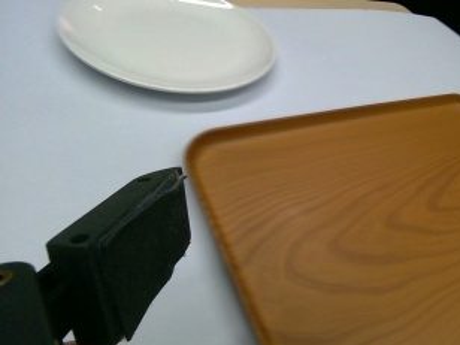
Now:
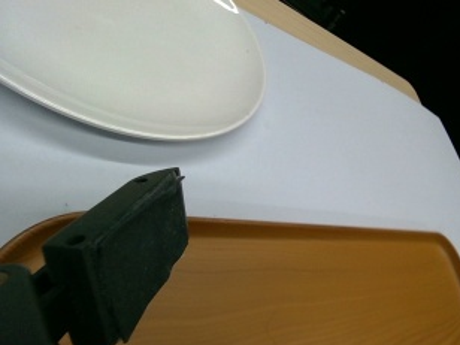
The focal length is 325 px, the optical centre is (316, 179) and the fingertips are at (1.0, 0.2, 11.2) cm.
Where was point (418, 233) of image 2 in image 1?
[434, 97]
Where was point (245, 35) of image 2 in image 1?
[246, 19]
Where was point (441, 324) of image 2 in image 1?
out of view
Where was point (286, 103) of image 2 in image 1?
[295, 52]
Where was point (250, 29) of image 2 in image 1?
[248, 14]
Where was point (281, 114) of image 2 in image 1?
[294, 60]
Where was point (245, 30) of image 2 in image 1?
[245, 16]
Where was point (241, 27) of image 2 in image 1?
[241, 15]
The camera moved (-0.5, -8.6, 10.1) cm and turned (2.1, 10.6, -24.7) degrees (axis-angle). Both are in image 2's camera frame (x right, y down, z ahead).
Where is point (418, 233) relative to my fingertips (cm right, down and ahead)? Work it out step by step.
In image 1: (434, 97)
Lens distortion: small
Without the rotation = (434, 97) rotated by (-2.1, -10.6, 24.7) degrees = (390, 154)
Disparity in y = 154 − 233 = -79 px
Pixels from centre = 154 − 179 = -25 px
Depth = (focal length × move down − pixels from centre × move ahead) / disparity = (325 × (-8.6) − (-25) × 10.1) / (-79) = (-2795 − (-252.5)) / (-79) = -2542.5 / (-79) = 32.2 cm
Right of the camera = (x − centre x) × depth / focal length = (418 − 316) × 32.2 / 325 = 10.1 cm
Down from the camera = (y − centre y) × depth / focal length = (233 − 179) × 32.2 / 325 = 5.4 cm
Offset = (right, down, depth) − fingertips = (10.1, 5.4, 32.2) − (1.0, 0.2, 11.2) = (9.1, 5.2, 21.0) cm
Is that point where the fingertips would close? no
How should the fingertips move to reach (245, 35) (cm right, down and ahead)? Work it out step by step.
In image 1: (246, 19)
Lens distortion: small
Without the rotation = (246, 19) rotated by (-2.1, -10.6, 24.7) degrees = (258, 0)
Disparity in y = 0 − 35 = -35 px
Pixels from centre = 0 − 179 = -179 px
Depth = (focal length × move down − pixels from centre × move ahead) / disparity = (325 × (-8.6) − (-179) × 10.1) / (-35) = (-2795 − (-1807.9)) / (-35) = -987.1 / (-35) = 28.2 cm
Right of the camera ≈ -6.2 cm
Down from the camera ≈ -12.7 cm
Offset = (right, down, depth) − fingertips = (-6.2, -12.7, 28.2) − (1.0, 0.2, 11.2) = (-7.2, -12.9, 17.0) cm
Is that point where the fingertips would close? no
